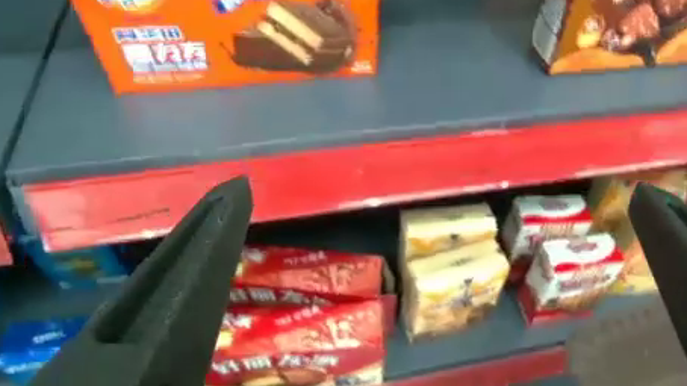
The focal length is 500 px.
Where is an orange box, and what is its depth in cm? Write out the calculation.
Pixel: (211, 12)
Opposite edges: (79, 15), (377, 15)
Apparent size = 377 - 79 = 298 px
Actual size ≈ 17.5 cm
Depth = focal length * actual size / apparent size = 500 * 17.5 / 298 = 29.4 cm
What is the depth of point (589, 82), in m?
0.376
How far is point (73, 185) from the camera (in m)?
0.281
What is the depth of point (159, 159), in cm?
29.9
